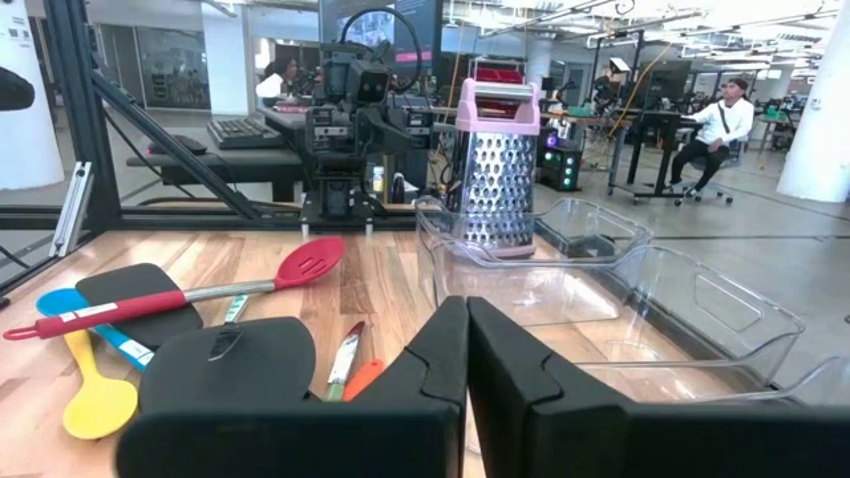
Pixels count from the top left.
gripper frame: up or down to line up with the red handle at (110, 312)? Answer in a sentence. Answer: You'd move down.
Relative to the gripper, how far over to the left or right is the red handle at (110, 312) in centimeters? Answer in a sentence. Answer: That's 29.1 cm to the left.
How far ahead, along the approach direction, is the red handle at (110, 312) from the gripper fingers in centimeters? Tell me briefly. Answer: Around 23.6 cm to go.
